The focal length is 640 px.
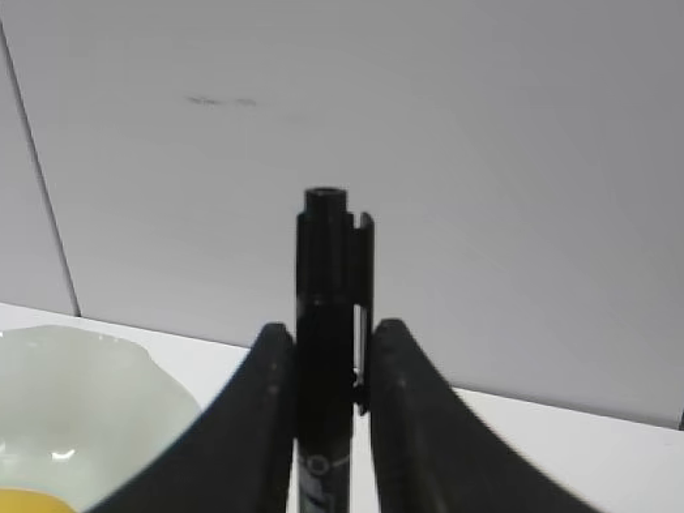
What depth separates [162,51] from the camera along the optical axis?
0.343 meters

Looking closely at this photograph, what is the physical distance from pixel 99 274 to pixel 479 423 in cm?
39.1

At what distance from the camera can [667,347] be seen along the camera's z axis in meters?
0.323

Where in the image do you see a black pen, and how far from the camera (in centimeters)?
(325, 259), 11.1 centimeters

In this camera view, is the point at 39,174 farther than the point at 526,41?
Yes

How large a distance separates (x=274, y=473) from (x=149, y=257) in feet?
1.123

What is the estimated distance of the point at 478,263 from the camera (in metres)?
0.338

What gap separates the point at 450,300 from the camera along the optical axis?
13.91 inches

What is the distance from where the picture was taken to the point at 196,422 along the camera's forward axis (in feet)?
0.284

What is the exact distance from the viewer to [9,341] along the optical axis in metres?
0.358

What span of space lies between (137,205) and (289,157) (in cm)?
11.1

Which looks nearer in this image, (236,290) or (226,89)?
(226,89)

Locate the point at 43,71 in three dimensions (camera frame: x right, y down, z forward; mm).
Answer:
(-173, -108, 373)

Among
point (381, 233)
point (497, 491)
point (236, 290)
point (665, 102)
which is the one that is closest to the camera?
point (497, 491)

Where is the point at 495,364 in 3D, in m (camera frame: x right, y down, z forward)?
(0.086, 0.061, 0.362)

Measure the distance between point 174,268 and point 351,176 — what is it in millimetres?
140

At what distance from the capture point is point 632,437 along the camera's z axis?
12.83 inches

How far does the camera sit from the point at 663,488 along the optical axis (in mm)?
298
